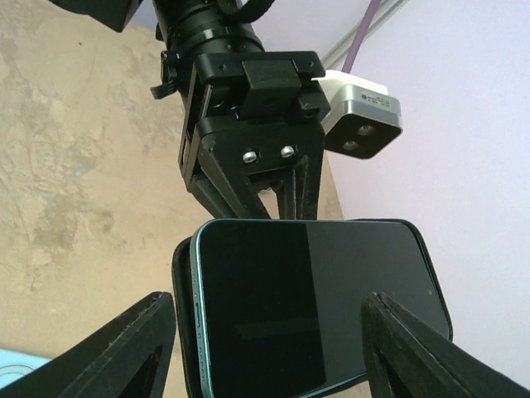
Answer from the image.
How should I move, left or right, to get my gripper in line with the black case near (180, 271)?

left

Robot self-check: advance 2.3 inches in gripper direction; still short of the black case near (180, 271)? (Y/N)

N

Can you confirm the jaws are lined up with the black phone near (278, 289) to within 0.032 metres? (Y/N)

Y

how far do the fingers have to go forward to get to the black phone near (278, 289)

about 3.1 centimetres

